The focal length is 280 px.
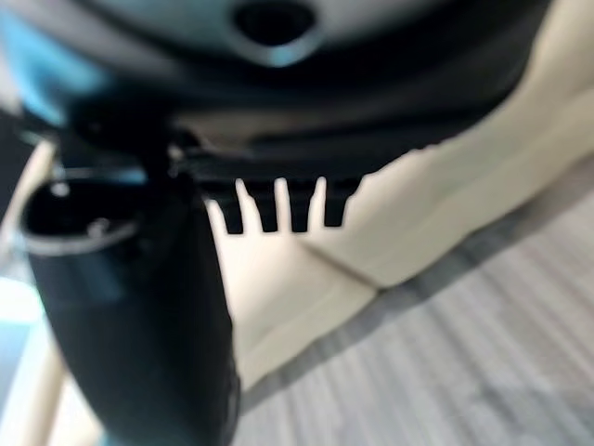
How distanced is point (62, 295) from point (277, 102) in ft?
0.180

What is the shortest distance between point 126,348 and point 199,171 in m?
0.044

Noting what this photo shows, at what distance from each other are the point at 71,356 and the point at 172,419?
34mm

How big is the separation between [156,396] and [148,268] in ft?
0.122

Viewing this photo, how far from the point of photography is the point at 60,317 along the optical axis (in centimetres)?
5.7

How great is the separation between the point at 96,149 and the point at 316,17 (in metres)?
0.047

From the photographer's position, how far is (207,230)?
3.21 inches

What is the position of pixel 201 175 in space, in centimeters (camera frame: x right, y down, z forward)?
(-2.4, -1.5, 7.1)

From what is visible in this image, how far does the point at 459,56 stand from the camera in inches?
1.79

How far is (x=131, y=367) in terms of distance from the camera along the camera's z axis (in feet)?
0.212

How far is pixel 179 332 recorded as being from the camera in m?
0.070

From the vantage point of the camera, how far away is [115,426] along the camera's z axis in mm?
77

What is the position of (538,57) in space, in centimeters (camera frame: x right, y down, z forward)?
(26.4, -19.1, 30.0)

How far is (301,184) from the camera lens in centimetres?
10.3

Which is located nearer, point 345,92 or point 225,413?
point 345,92

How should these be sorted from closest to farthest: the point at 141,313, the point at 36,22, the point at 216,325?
the point at 36,22 → the point at 141,313 → the point at 216,325

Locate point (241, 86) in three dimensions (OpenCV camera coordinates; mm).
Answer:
(-9, -25, 48)

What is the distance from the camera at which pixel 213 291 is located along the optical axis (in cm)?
8.3

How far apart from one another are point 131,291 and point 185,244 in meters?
0.017

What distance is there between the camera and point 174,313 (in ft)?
0.222

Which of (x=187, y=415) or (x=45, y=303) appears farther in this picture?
(x=187, y=415)

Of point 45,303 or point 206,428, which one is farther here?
point 206,428

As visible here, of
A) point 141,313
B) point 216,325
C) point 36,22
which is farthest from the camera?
point 216,325
